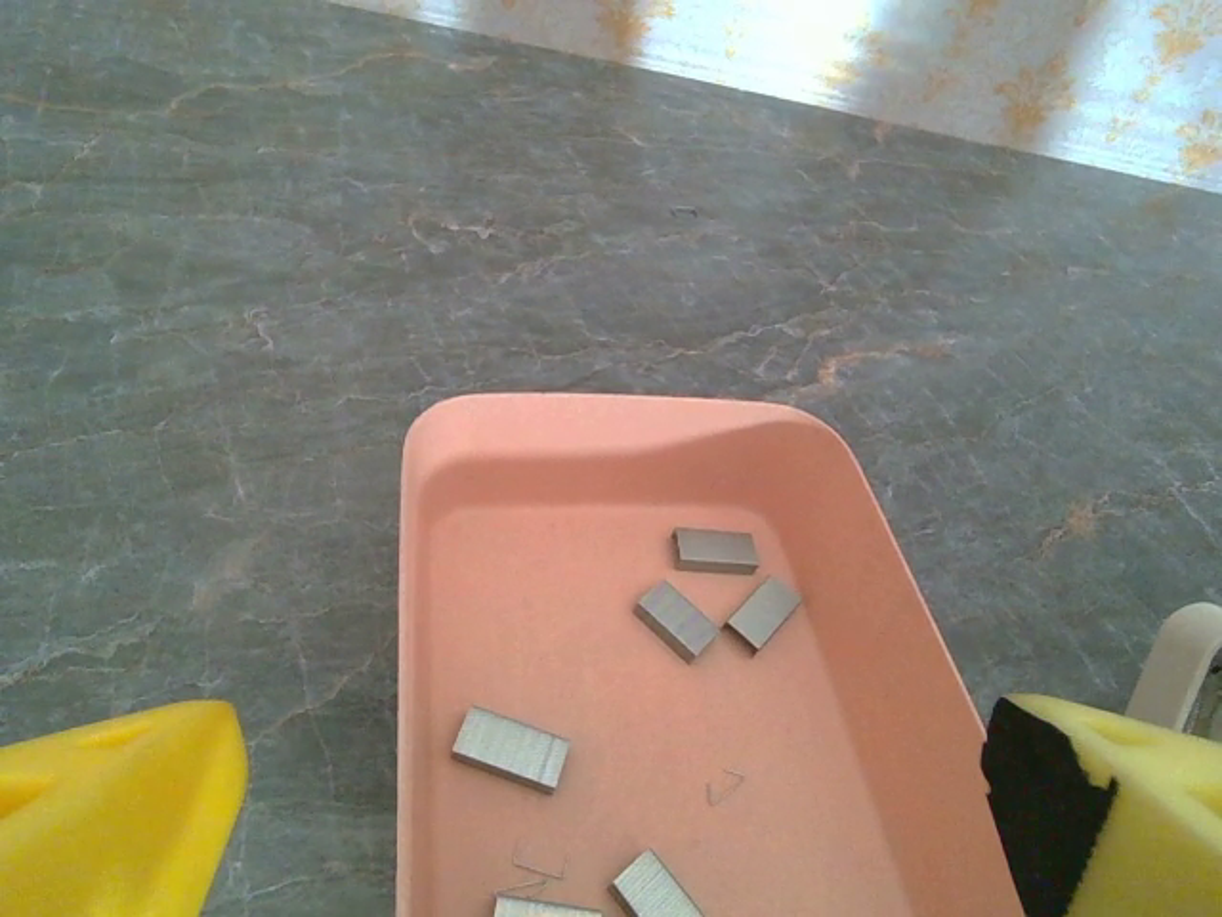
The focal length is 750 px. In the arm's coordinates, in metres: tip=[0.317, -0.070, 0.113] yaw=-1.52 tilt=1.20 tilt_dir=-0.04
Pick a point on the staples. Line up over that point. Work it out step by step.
Staples: at (676, 619)
Where the gripper would land: (507, 913)
Gap right in the image ≈ 0.042 m
Gap up in the image ≈ 0.076 m
Image right, in the arm's axes = (cos(yaw), sin(yaw)) = (cos(-1.52), sin(-1.52)) = (0.051, -0.999)
Image up, in the arm's axes = (-sin(yaw), cos(yaw)) = (0.999, 0.051)
Move = gap right × image right + gap up × image up = 0.042 × (0.051, -0.999) + 0.076 × (0.999, 0.051) = (0.078, -0.038) m
Goal = tip + move = (0.317, -0.070) + (0.078, -0.038) = (0.395, -0.108) m
Length of the move = √(0.078² + (-0.038)²) = 0.087 m
Lined up before moving (within 0.02 m)? 0.087 ≥ 0.02, so no
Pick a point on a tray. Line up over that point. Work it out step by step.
Tray: at (611, 411)
Where the gripper would land: (507, 913)
Gap right in the image ≈ 0.014 m
Gap up in the image ≈ 0.122 m
Image right, in the arm's axes = (cos(yaw), sin(yaw)) = (cos(-1.52), sin(-1.52)) = (0.051, -0.999)
Image up, in the arm's axes = (-sin(yaw), cos(yaw)) = (0.999, 0.051)
Move = gap right × image right + gap up × image up = 0.014 × (0.051, -0.999) + 0.122 × (0.999, 0.051) = (0.123, -0.008) m
Goal = tip + move = (0.317, -0.070) + (0.123, -0.008) = (0.440, -0.078) m
Length of the move = √(0.123² + (-0.008)²) = 0.123 m
Lined up before moving (within 0.02 m)? 0.123 ≥ 0.02, so no
